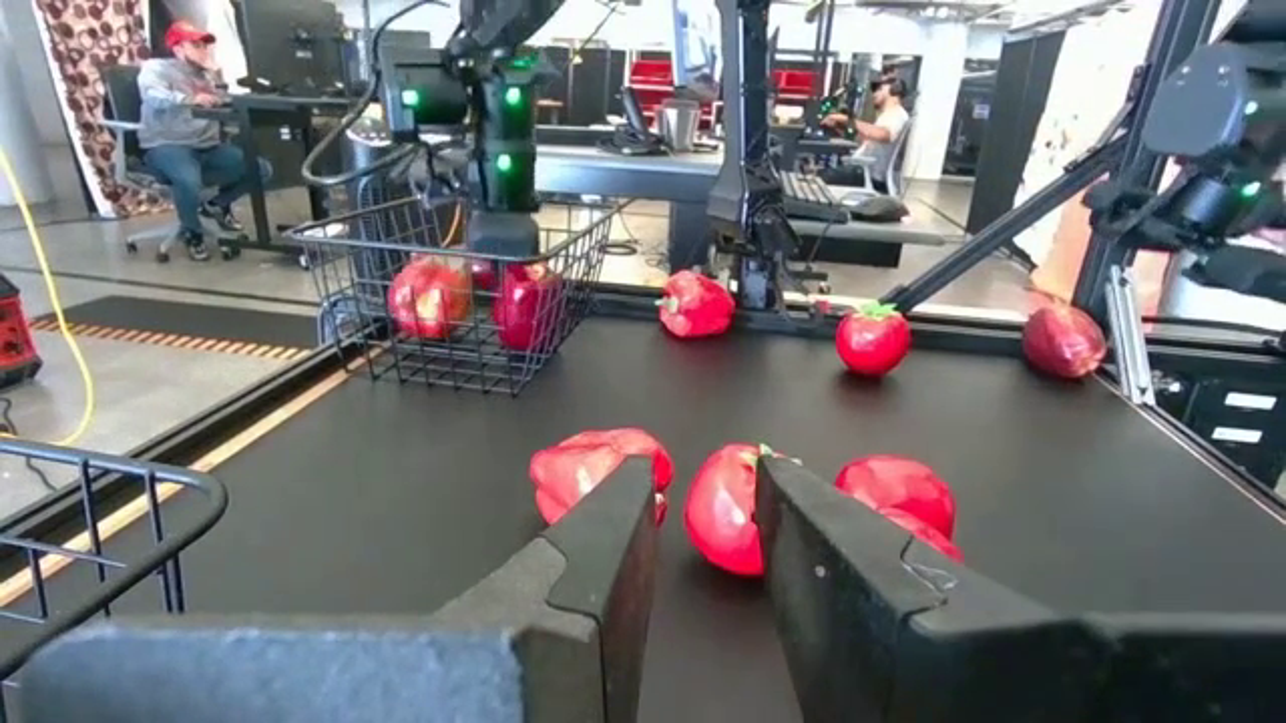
distance camera to the tomato at <873, 334>:
60 centimeters.
real distance the tomato at <873, 334> to the red bell pepper at <698, 304>:
18 centimeters.
the tomato at <873, 334> width (real):
7 centimeters.
the red bell pepper at <698, 304> est. width:
8 centimeters.
